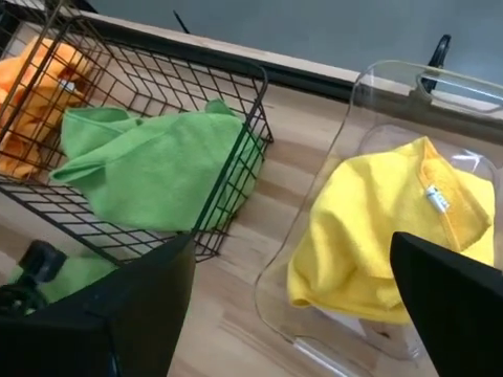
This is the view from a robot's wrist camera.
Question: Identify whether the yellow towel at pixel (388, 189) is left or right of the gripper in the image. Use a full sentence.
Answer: To reach the yellow towel at pixel (388, 189), the hand has to go right.

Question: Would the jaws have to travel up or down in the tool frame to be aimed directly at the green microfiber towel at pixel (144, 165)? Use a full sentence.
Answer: In gripper coordinates, the vertical direction toward the green microfiber towel at pixel (144, 165) is down.

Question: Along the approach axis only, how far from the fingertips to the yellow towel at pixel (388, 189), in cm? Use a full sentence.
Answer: The forward offset of the yellow towel at pixel (388, 189) from the gripper's fingertips along the tool axis is 17.7 cm.

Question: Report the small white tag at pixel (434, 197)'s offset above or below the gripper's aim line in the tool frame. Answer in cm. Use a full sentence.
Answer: For the arm to point straight at the small white tag at pixel (434, 197), its up/down shift in the gripper frame is 4.0 cm down.

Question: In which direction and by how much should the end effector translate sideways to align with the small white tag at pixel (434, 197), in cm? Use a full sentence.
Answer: Laterally, the small white tag at pixel (434, 197) lies away from the gripper tips by 11.9 cm to the right.

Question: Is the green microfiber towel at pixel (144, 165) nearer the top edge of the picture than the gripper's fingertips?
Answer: Yes.

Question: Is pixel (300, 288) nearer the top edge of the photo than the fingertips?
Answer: No.

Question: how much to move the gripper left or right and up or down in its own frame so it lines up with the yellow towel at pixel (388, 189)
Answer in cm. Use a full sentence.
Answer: The alignment correction needed for the yellow towel at pixel (388, 189) in the gripper's frame is 9.5 cm to the right and 4.5 cm down.

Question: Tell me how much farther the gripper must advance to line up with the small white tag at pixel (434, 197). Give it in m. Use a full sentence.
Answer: Counting only the direction the gripper points, the small white tag at pixel (434, 197) is ahead of the jaw tips by 0.145 m.

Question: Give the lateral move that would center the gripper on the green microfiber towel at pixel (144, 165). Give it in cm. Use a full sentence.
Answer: Laterally, the green microfiber towel at pixel (144, 165) lies away from the gripper tips by 15.2 cm to the left.

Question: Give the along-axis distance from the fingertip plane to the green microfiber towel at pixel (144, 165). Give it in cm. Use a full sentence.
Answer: For the fingertips to be even with the green microfiber towel at pixel (144, 165), the arm must advance 29.0 cm.

